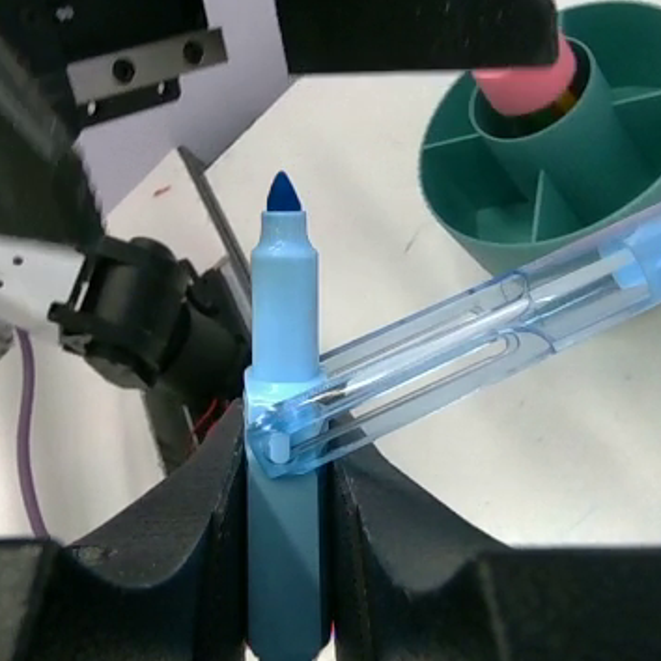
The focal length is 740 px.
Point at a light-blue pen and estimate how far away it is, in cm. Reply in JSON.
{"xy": [512, 322], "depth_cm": 10.4}
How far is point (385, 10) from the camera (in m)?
0.15
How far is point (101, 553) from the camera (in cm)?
7.3
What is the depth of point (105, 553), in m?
0.07
